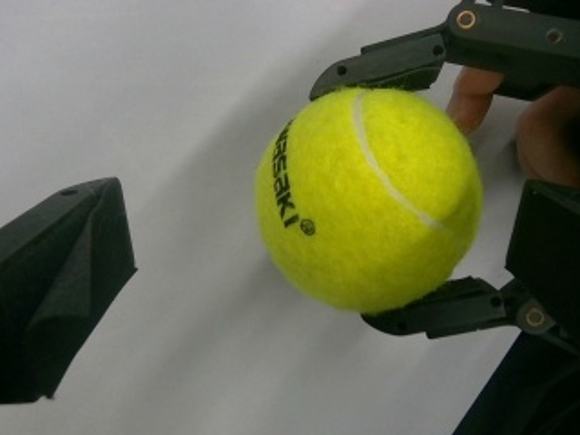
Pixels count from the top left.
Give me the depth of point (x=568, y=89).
14.8 cm
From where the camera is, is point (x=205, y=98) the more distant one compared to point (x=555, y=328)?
yep
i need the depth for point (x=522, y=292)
11.0 cm
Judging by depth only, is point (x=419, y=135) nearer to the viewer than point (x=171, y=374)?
yep
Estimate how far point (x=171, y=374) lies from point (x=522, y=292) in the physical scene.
14.3 cm
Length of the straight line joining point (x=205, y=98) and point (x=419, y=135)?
11.6 cm
